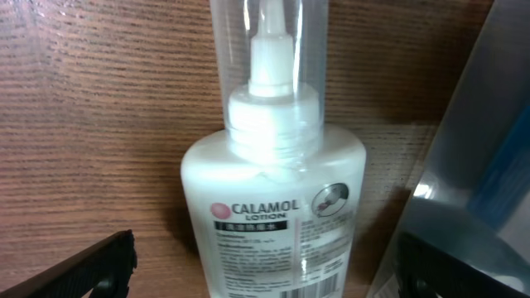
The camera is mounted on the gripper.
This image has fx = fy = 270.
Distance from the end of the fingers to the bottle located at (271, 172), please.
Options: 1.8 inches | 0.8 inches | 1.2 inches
1.2 inches
